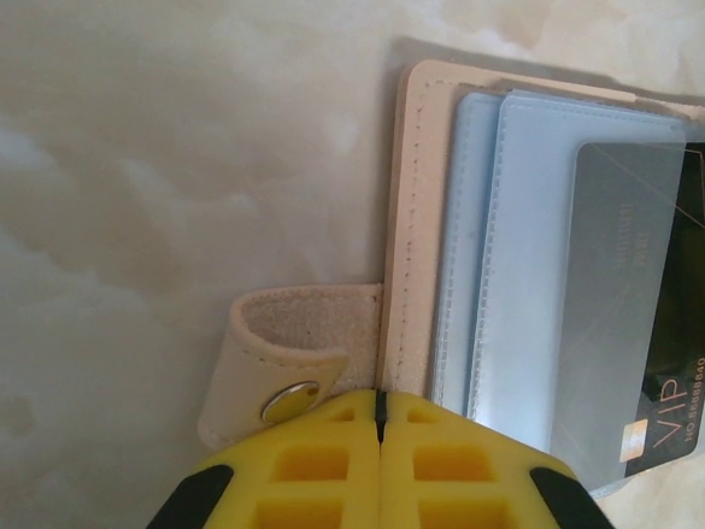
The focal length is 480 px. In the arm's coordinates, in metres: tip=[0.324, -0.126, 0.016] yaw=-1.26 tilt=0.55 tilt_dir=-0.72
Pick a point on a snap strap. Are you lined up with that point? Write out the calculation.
Snap strap: at (285, 360)
Where the gripper would land: (372, 407)
Gap right in the image ≈ -0.020 m
Gap up in the image ≈ 0.018 m
Image right, in the arm's axes = (cos(yaw), sin(yaw)) = (cos(-1.26), sin(-1.26)) = (0.306, -0.952)
Image up, in the arm's axes = (-sin(yaw), cos(yaw)) = (0.952, 0.306)
Move = gap right * image right + gap up * image up = -0.020 * (0.306, -0.952) + 0.018 * (0.952, 0.306) = (0.011, 0.025) m
New position = tip + move = (0.324, -0.126) + (0.011, 0.025) = (0.335, -0.101) m
Distance to move = sqrt(0.011^2 + 0.025^2) = 0.027 m
Lined up (within 0.02 m)? 0.027 >= 0.02, so no
